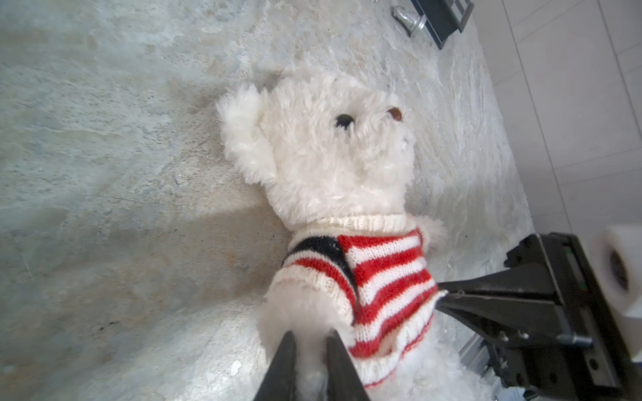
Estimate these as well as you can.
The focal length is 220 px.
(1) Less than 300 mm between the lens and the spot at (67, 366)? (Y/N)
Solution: Y
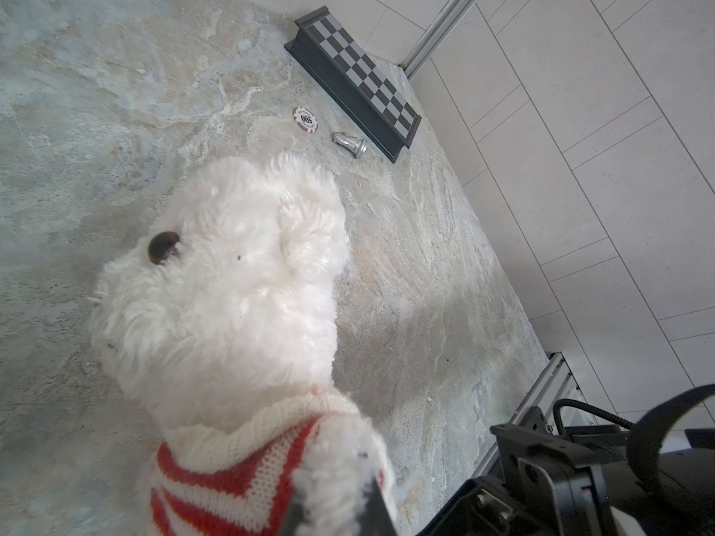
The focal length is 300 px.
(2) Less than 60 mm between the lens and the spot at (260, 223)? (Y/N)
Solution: N
